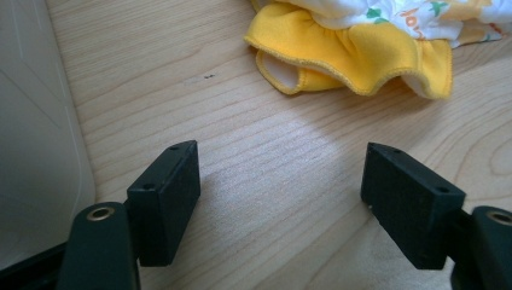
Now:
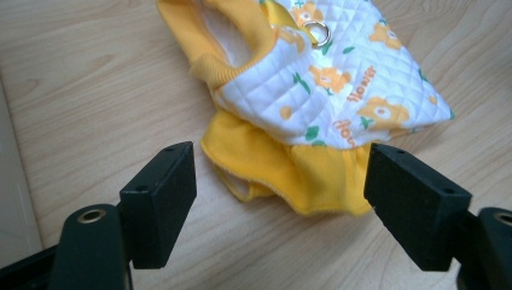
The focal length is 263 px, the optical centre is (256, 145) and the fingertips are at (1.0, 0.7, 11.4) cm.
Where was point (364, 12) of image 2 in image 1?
out of view
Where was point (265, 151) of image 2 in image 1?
[317, 39]
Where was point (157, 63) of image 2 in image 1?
out of view
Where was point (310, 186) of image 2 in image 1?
[374, 63]
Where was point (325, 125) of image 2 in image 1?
[388, 11]
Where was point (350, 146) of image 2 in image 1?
[417, 36]
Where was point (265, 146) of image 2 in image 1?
[317, 36]
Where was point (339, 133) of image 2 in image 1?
[404, 21]
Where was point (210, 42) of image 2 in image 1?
out of view
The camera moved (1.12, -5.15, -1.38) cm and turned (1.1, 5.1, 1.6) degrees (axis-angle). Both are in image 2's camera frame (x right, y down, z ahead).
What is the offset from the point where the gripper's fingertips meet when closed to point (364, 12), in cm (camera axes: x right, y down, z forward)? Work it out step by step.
Match in image 1: out of view, so can't triangulate
Estimated depth ≈ 19.3 cm
Right of the camera = (x - centre x) * depth / focal length = (364 - 256) * 19.3 / 263 = 7.9 cm
Down from the camera = (y - centre y) * depth / focal length = (12 - 145) * 19.3 / 263 = -9.8 cm
From the fingertips = (right, down, depth) - fingertips = (7.9, -9.8, 19.3) - (1.0, 0.7, 11.4) = (6.9, -10.5, 7.9) cm
Between the fingers? no
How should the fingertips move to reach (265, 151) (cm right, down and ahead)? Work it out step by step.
Match in image 1: (317, 39)
Lens distortion: small
Corrected for the turn = (317, 39) rotated by (-1.1, -5.1, -1.6) degrees = (290, 45)
Parallax in y = 45 - 151 = -106 px
Pixels from centre = 45 - 145 = -100 px
Depth = (focal length * move down - pixels from centre * move ahead) / parallax = (263 * (-5.15) - (-100) * (-1.38)) / (-106) = (-1354.45 - 138) / (-106) = -1492.45 / (-106) = 14.1 cm
Right of the camera = (x - centre x) * depth / focal length = (265 - 256) * 14.1 / 263 = 0.5 cm
Down from the camera = (y - centre y) * depth / focal length = (151 - 145) * 14.1 / 263 = 0.3 cm
From the fingertips = (right, down, depth) - fingertips = (0.5, 0.3, 14.1) - (1.0, 0.7, 11.4) = (-0.5, -0.4, 2.7) cm
Between the fingers? no
